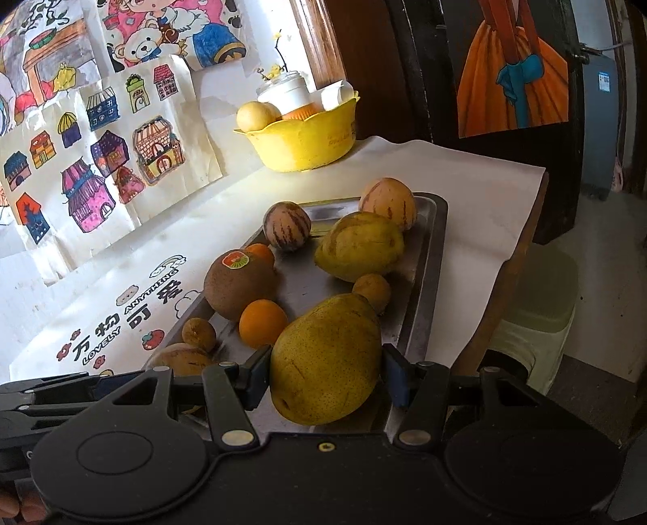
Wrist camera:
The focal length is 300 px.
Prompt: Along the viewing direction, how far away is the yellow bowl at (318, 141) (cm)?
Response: 41.3 centimetres.

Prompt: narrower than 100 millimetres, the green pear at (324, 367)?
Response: Yep.

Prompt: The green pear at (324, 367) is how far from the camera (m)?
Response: 0.111 metres.

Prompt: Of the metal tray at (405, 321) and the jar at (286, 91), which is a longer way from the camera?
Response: The jar.

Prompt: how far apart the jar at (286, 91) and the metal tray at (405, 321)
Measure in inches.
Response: 15.4 inches.

